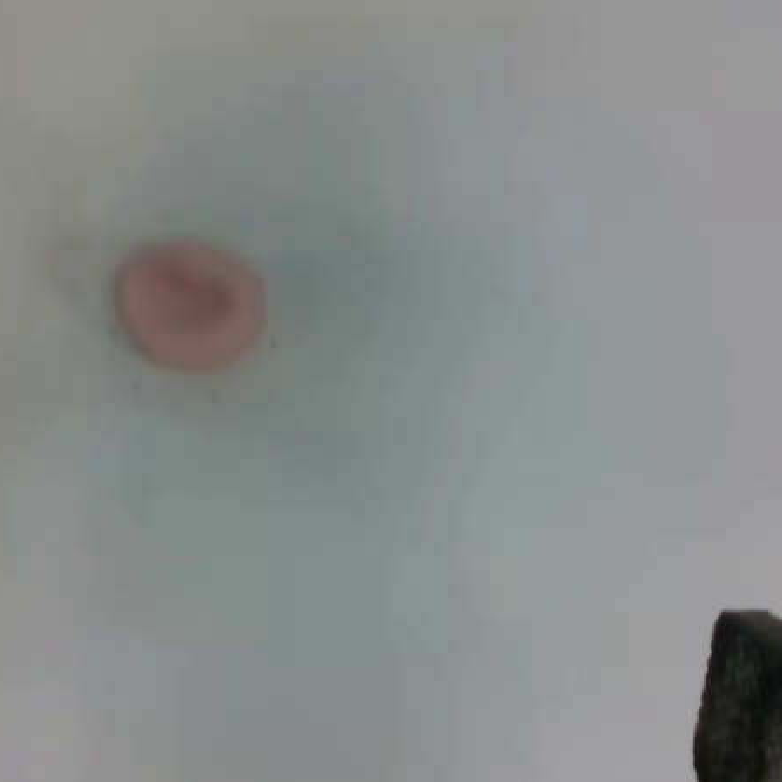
Tell me how wide the peach is.
1. 6.7cm
2. 10.5cm
Answer: 1
The peach is how far from the camera?
1. 101.6cm
2. 46.7cm
Answer: 2
